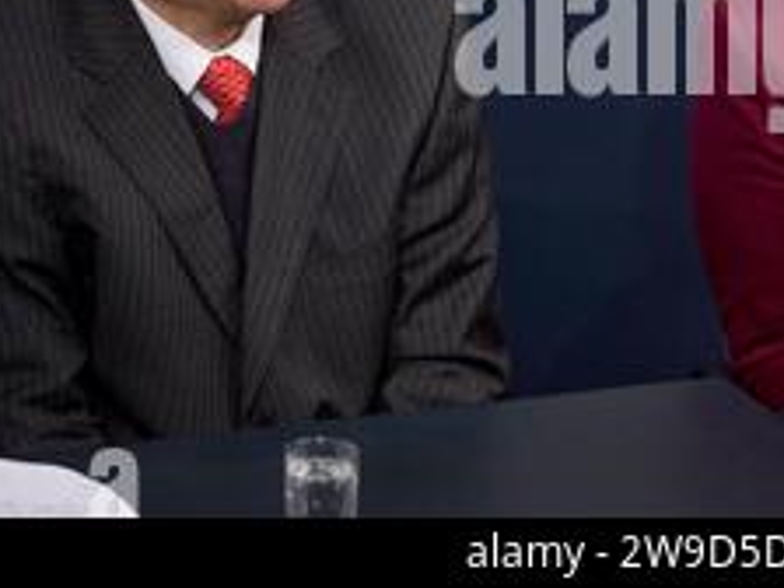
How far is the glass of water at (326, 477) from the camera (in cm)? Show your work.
Edge pixels: (322, 435), (322, 518)
Actual size ~ 7.0 cm
Size in the image = 518 - 435 = 83 px
Focal length ~ 7330 px
Depth = focal length * actual size / size in the image = 7330 * 7.0 / 83 = 618.2 cm
